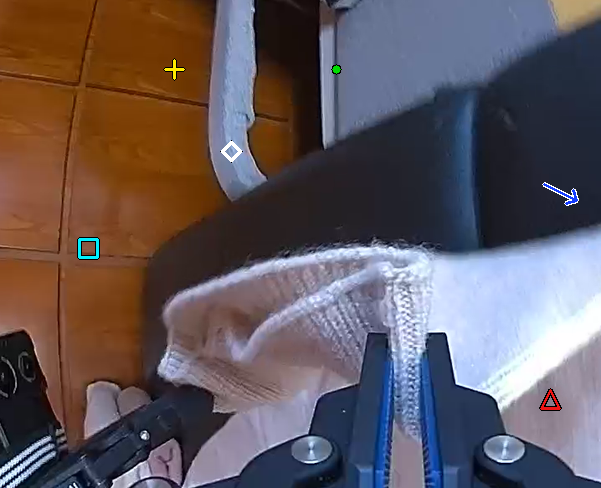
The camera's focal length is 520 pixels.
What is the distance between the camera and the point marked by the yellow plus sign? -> Roughly 121.6 cm.
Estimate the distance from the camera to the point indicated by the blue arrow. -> Roughly 20.7 cm.
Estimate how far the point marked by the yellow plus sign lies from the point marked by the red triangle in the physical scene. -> My estimate is 121.2 cm.
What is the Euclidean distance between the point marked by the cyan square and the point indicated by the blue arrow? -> About 102.7 cm apart.
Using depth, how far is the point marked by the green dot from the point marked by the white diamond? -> The distance is about 22.2 cm.
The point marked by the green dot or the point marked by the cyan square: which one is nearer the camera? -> The closer one is the point marked by the green dot.
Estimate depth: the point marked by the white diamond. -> It's 65.4 cm away.
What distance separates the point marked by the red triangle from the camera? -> About 20.0 cm from the camera.
